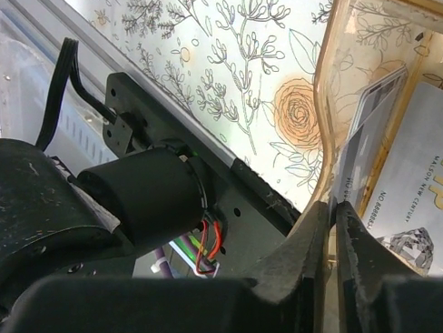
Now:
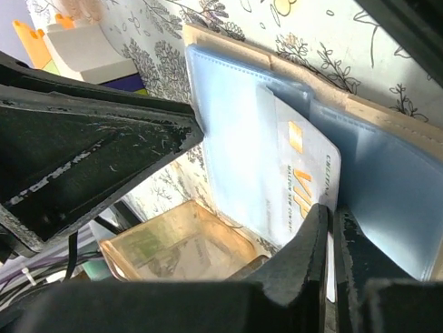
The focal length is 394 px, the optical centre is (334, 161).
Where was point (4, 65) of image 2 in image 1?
out of view
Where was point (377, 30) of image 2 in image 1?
out of view
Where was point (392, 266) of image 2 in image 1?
on the gripper
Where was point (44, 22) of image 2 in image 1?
out of view
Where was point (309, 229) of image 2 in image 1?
on the gripper
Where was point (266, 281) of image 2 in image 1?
on the gripper
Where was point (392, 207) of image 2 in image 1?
out of view
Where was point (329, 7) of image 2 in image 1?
out of view
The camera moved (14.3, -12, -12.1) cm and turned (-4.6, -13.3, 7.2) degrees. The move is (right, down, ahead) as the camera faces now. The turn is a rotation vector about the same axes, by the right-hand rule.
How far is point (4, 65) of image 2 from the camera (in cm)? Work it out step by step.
In image 1: out of view, so can't triangulate
Depth by eye ≈ 16.6 cm
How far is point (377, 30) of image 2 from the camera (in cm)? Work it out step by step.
In image 1: out of view, so can't triangulate
Depth by eye ≈ 11.7 cm
